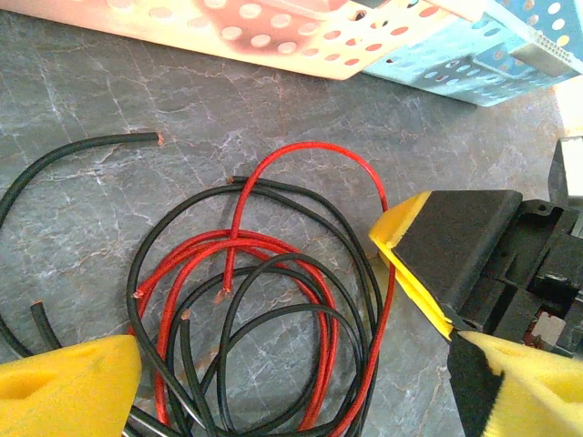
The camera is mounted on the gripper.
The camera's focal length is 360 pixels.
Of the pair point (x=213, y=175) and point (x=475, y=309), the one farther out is point (x=213, y=175).
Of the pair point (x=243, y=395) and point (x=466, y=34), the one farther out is point (x=466, y=34).
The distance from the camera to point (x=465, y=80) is 0.263 m.
